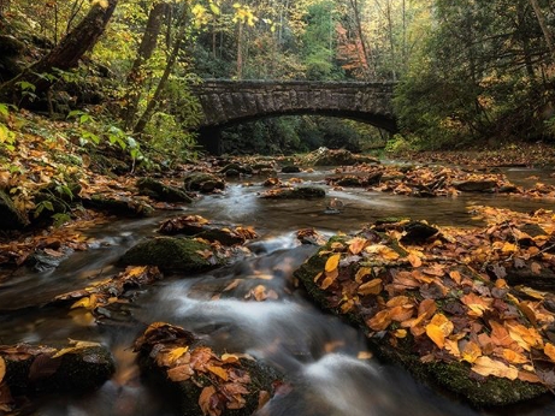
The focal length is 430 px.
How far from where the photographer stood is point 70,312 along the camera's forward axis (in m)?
2.82

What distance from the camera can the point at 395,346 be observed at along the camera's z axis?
2.09 metres

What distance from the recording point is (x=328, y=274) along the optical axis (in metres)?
2.82

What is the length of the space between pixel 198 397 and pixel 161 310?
41.2 inches

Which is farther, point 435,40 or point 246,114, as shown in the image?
point 246,114

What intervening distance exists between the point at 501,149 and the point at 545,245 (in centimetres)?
1181

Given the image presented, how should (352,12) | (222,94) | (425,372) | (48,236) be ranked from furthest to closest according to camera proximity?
(352,12)
(222,94)
(48,236)
(425,372)

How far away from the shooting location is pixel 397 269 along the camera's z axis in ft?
8.40

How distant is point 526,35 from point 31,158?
14.1 metres

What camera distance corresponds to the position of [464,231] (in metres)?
3.96

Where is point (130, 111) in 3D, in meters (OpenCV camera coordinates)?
(-3.15, -2.15, 9.98)

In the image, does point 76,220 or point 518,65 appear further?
point 518,65

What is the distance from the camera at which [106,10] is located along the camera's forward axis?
7.89 metres

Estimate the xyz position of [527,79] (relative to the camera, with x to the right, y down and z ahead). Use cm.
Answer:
(870, -446, 1360)

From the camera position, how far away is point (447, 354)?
6.23 ft

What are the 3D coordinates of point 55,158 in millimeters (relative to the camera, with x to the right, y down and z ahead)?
(-2644, -624, 5714)

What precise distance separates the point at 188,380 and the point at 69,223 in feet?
11.6

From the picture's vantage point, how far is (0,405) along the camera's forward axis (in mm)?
1923

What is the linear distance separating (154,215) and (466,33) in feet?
43.0

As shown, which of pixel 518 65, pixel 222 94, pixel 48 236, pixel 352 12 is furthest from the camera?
pixel 352 12

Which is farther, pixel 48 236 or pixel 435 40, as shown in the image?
pixel 435 40

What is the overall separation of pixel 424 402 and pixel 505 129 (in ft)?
48.4

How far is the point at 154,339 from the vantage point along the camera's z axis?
90.6 inches
